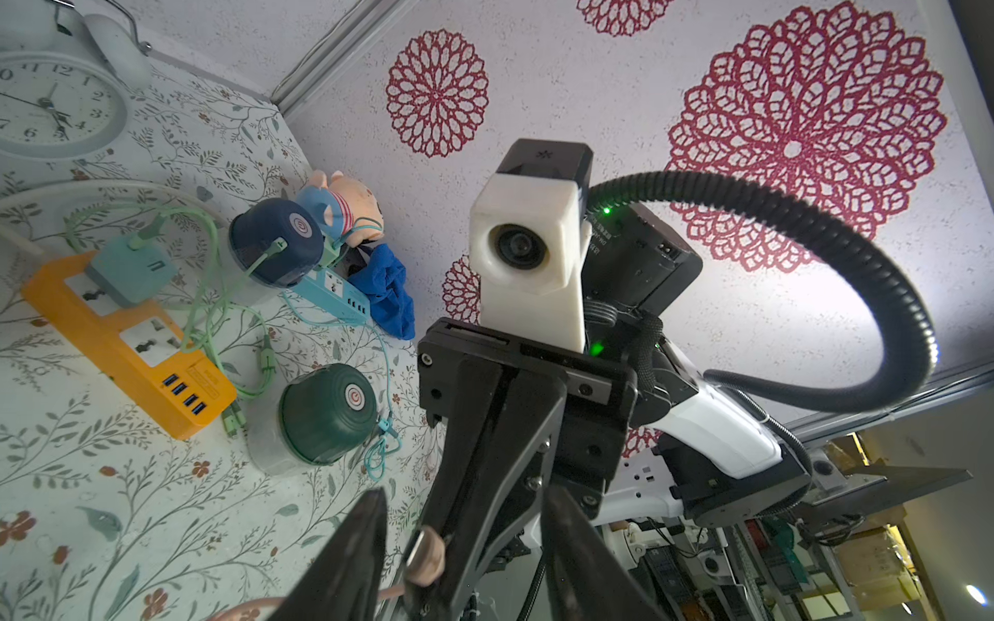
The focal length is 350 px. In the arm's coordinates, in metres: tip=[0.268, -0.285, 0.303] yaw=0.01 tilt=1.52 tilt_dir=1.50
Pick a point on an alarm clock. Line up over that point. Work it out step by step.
Alarm clock: at (67, 83)
Going straight down, the gripper lands at: (420, 525)
Error right in the picture ≈ -0.243 m
Error up in the picture ≈ 0.245 m
Picture right, in the arm's axes = (cos(yaw), sin(yaw)) = (cos(0.01), sin(0.01)) = (1.000, 0.010)
Picture up, in the arm's axes = (-sin(yaw), cos(yaw)) = (-0.010, 1.000)
Move = error right × picture right + error up × picture up = -0.243 × (1.000, 0.010) + 0.245 × (-0.010, 1.000) = (-0.245, 0.243) m
Goal = tip + move = (0.268, -0.285) + (-0.245, 0.243) = (0.023, -0.042) m
Distance to move = √((-0.245)² + 0.243²) = 0.345 m
Lined up before the move (within 0.02 m)? 0.345 ≥ 0.02, so no
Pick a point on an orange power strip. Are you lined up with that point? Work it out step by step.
Orange power strip: at (177, 386)
Going straight down, the gripper lands at: (420, 525)
Error right in the picture ≈ -0.046 m
Error up in the picture ≈ 0.159 m
Picture right, in the arm's axes = (cos(yaw), sin(yaw)) = (cos(0.01), sin(0.01)) = (1.000, 0.010)
Picture up, in the arm's axes = (-sin(yaw), cos(yaw)) = (-0.010, 1.000)
Move = error right × picture right + error up × picture up = -0.046 × (1.000, 0.010) + 0.159 × (-0.010, 1.000) = (-0.048, 0.159) m
Goal = tip + move = (0.268, -0.285) + (-0.048, 0.159) = (0.220, -0.126) m
Distance to move = √((-0.048)² + 0.159²) = 0.166 m
Lined up (within 0.02 m)? 0.166 ≥ 0.02, so no
